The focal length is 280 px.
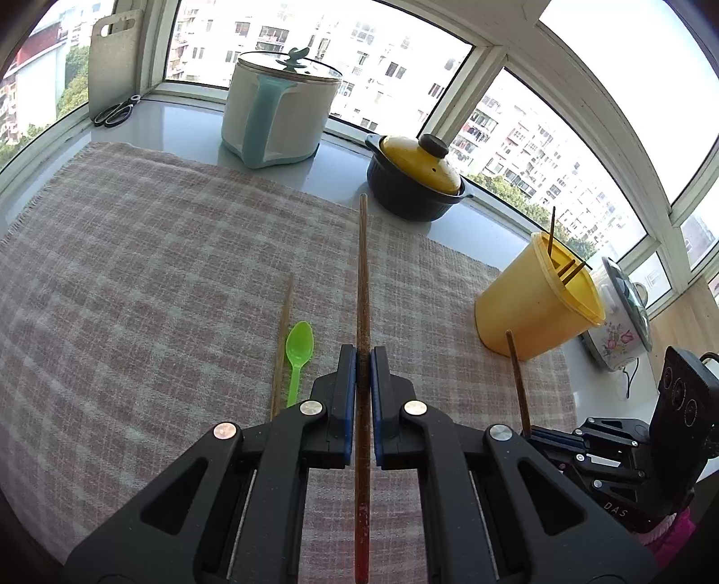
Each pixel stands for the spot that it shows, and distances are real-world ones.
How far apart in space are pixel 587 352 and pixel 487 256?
35.1cm

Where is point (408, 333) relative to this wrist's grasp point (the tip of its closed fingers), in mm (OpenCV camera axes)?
(53, 20, 169)

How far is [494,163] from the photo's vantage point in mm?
557

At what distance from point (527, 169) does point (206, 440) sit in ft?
2.43

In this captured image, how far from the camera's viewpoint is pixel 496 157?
0.54 metres

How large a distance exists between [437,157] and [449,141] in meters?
0.17

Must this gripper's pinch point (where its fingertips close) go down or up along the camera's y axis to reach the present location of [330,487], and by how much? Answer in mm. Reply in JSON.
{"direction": "down", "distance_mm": 129}

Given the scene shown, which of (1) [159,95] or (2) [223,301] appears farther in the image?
(1) [159,95]

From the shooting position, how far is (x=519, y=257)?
0.30 meters

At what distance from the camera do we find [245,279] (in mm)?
257

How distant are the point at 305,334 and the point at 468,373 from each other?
0.642ft

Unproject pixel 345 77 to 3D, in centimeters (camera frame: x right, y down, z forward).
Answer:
(-3.1, -41.2, 44.3)

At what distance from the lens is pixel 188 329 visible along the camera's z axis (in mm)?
206

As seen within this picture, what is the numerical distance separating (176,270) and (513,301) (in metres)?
0.37

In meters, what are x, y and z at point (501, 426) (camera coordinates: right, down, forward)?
(0.042, 0.043, 0.067)

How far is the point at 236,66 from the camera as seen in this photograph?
26.7cm

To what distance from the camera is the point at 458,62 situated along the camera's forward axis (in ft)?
1.26

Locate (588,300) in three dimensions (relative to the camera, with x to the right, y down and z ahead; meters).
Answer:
(0.322, 0.024, 0.292)

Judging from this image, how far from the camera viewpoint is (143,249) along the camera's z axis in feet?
0.73

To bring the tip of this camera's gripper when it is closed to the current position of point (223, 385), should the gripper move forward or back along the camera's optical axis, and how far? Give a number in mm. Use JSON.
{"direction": "forward", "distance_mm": 64}

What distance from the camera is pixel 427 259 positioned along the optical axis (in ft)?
1.27

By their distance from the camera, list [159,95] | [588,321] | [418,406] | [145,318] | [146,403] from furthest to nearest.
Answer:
[159,95], [588,321], [145,318], [146,403], [418,406]

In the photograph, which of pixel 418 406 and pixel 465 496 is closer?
pixel 465 496

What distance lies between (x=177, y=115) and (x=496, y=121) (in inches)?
25.96

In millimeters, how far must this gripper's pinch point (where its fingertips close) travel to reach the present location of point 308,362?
121

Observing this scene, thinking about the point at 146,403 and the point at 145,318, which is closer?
the point at 146,403

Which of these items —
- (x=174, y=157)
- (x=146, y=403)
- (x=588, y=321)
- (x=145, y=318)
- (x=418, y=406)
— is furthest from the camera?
(x=174, y=157)
